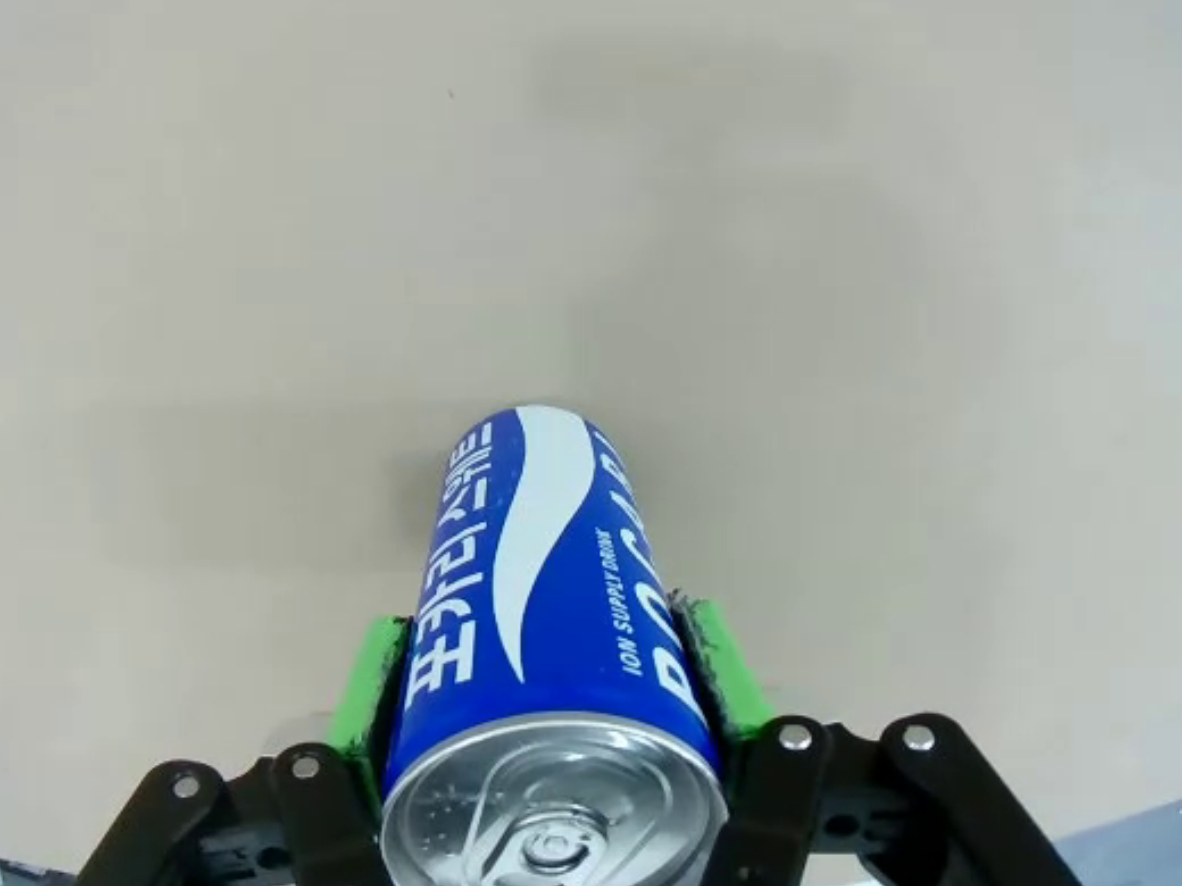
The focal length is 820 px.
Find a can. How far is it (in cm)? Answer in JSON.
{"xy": [551, 787], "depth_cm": 10.1}
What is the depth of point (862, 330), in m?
0.225
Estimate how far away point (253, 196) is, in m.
0.203
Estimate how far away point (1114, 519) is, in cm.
25.4
